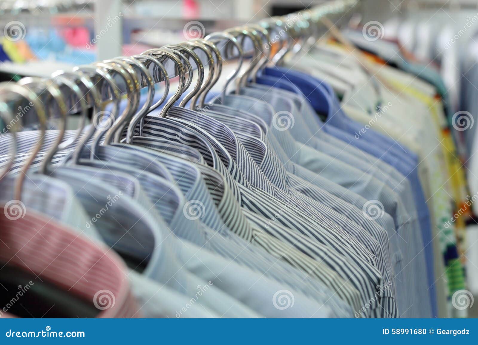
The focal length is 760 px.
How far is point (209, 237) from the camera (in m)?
0.75
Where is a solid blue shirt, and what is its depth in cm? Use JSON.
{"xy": [363, 143], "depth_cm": 112.9}
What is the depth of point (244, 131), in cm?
96.3
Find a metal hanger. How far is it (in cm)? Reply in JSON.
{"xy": [60, 105], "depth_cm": 68.9}
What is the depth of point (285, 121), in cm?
105.4
